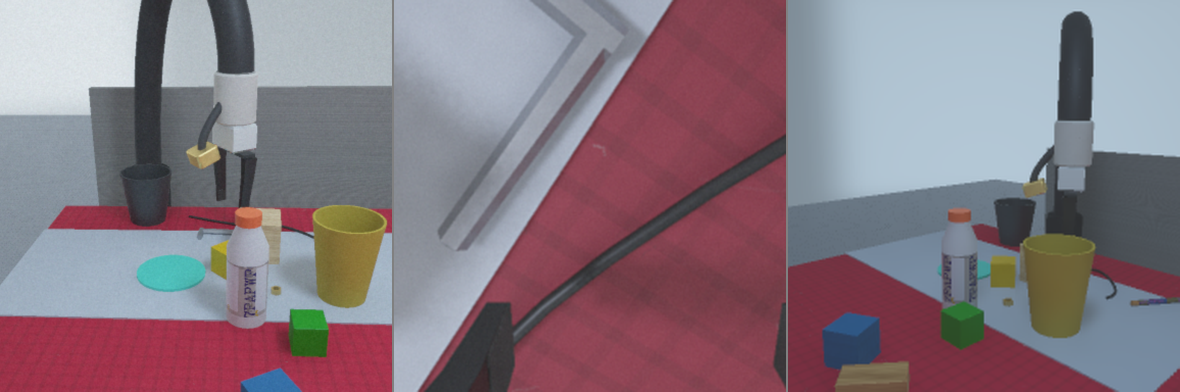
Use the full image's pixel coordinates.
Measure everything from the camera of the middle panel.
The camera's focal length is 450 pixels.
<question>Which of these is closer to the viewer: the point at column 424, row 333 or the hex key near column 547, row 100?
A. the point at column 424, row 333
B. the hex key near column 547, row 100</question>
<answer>B.</answer>
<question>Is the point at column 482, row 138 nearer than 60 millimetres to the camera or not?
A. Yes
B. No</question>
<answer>B.</answer>
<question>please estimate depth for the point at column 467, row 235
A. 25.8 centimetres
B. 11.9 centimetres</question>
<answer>B.</answer>
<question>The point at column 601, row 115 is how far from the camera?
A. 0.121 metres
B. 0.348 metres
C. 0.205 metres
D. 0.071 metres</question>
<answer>A.</answer>
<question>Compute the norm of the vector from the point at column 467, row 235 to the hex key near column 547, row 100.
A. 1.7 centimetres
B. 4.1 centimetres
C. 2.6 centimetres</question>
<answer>B.</answer>
